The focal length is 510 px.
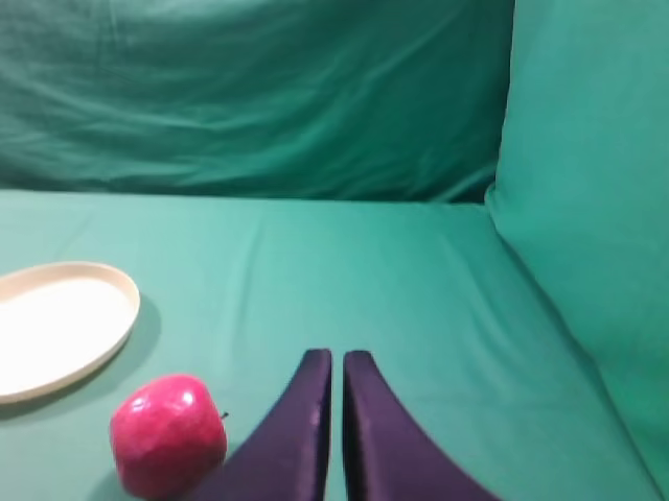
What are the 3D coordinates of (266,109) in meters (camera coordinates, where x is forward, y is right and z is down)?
(0.707, -0.095, -0.185)

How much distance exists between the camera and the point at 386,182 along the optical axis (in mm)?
758

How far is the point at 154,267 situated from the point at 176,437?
29.7cm

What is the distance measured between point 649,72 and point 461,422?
294mm

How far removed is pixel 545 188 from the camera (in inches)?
21.21

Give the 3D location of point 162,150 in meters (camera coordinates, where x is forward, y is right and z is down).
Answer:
(0.743, -0.247, -0.134)

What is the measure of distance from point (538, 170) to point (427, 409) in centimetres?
28.4

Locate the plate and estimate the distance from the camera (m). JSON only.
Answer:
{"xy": [63, 325], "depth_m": 0.503}

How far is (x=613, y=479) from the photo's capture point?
37.9 cm

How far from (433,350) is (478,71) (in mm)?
386

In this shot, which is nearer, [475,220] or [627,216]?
[627,216]

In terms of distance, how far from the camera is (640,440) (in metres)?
0.392

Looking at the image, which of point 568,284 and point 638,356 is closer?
point 638,356

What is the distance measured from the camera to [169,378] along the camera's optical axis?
35.7 cm

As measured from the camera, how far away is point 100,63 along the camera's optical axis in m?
0.680

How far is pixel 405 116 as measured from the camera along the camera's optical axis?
70.9cm

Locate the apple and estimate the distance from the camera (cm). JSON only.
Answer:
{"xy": [167, 434], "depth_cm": 32.7}

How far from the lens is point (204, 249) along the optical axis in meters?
0.620
